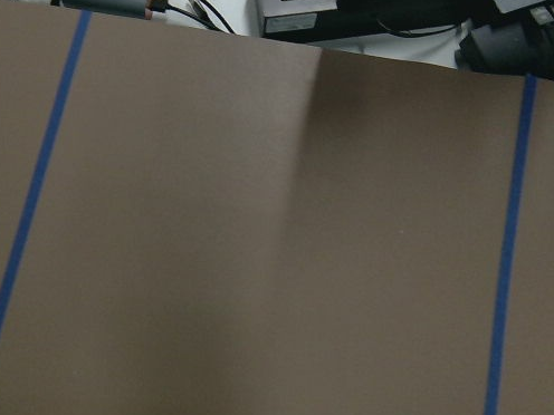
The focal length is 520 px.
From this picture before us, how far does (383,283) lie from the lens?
0.430 meters

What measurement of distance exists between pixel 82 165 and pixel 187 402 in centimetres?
21.1

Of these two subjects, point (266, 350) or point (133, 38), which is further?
point (133, 38)

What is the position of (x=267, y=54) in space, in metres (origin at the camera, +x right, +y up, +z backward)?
(-0.008, 0.136, -0.452)

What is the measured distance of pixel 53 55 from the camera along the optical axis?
0.439 meters

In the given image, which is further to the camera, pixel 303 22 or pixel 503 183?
pixel 303 22

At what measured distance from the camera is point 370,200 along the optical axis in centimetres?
43.9

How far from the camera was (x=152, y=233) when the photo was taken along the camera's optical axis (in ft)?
1.388

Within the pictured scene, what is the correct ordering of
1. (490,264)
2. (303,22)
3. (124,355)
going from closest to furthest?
(124,355) → (490,264) → (303,22)

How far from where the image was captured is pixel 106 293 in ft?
1.357

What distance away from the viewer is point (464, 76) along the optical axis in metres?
0.461

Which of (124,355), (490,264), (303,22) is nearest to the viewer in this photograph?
(124,355)

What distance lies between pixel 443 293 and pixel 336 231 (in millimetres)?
101

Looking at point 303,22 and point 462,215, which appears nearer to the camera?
point 462,215

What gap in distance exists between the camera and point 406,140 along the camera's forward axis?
1.474ft

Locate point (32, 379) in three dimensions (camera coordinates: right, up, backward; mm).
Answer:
(-192, -136, -400)

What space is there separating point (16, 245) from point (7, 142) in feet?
0.293

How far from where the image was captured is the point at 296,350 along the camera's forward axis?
41.8 cm

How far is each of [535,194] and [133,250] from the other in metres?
0.342

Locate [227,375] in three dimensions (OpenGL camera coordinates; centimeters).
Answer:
(-4.0, -13.3, -41.2)

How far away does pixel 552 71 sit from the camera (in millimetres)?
471

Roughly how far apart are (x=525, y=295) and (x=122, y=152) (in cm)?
35.6

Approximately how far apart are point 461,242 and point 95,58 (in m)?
0.352
